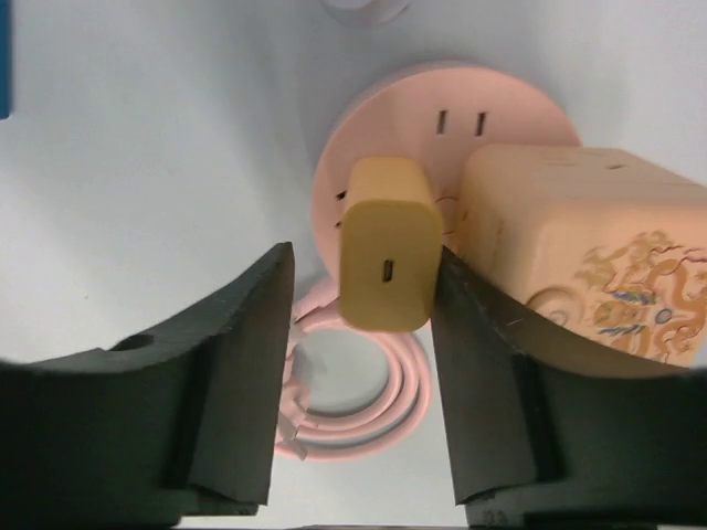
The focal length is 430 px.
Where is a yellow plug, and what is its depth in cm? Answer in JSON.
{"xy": [391, 225], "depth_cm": 12.0}
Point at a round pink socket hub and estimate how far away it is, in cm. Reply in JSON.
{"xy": [431, 115], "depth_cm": 14.9}
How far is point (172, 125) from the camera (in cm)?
17.4
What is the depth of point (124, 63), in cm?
16.6
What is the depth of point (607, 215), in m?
0.096
